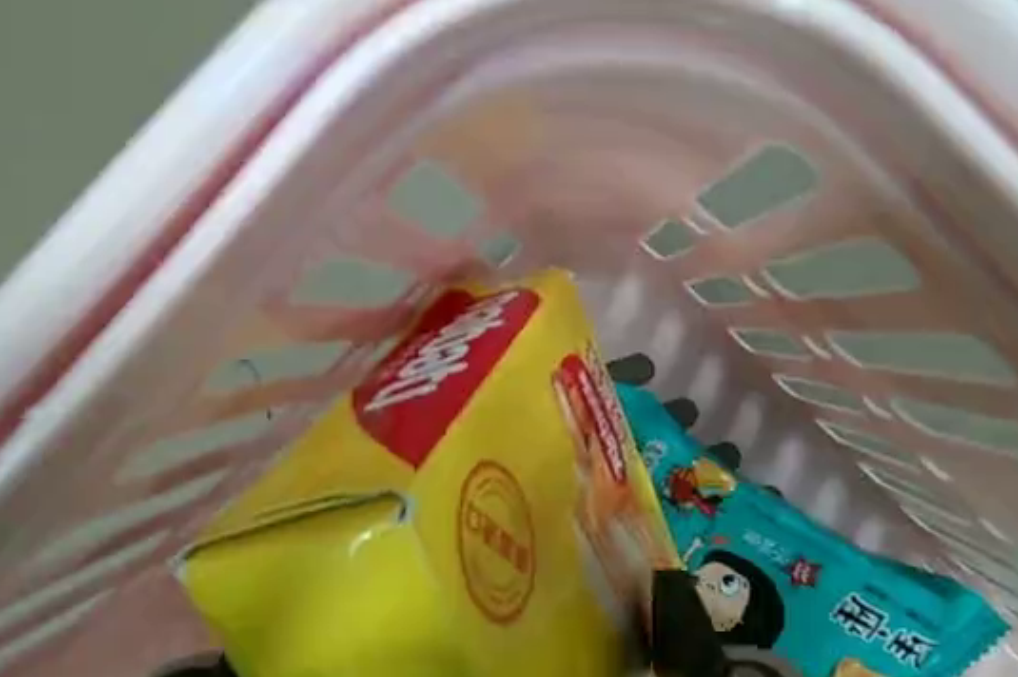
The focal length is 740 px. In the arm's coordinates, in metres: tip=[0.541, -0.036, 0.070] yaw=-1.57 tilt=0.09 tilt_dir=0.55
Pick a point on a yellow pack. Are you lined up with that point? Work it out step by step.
Yellow pack: at (421, 588)
Where the gripper would land: (491, 588)
Error right in the image ≈ -0.001 m
Error up in the image ≈ 0.026 m
Image right, in the arm's axes = (cos(yaw), sin(yaw)) = (cos(-1.57), sin(-1.57)) = (0.001, -1.000)
Image up, in the arm's axes = (-sin(yaw), cos(yaw)) = (1.000, 0.001)
Move = error right × image right + error up × image up = -0.001 × (0.001, -1.000) + 0.026 × (1.000, 0.001) = (0.026, 0.001) m
New position = tip + move = (0.541, -0.036) + (0.026, 0.001) = (0.567, -0.035) m
Distance to move = √(0.026² + 0.001²) = 0.026 m
Lined up (within 0.02 m)? 0.026 ≥ 0.02, so no
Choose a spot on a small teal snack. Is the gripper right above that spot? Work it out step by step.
Small teal snack: at (788, 588)
Where the gripper would land: (491, 588)
Error right in the image ≈ 0.071 m
Error up in the image ≈ -0.010 m
Image right, in the arm's axes = (cos(yaw), sin(yaw)) = (cos(-1.57), sin(-1.57)) = (0.001, -1.000)
Image up, in the arm's axes = (-sin(yaw), cos(yaw)) = (1.000, 0.001)
Move = error right × image right + error up × image up = 0.071 × (0.001, -1.000) + (-0.010) × (1.000, 0.001) = (-0.010, -0.071) m
New position = tip + move = (0.541, -0.036) + (-0.010, -0.071) = (0.531, -0.107) m
Distance to move = √((-0.010)² + (-0.071)²) = 0.072 m
Lined up (within 0.02 m)? 0.072 ≥ 0.02, so no
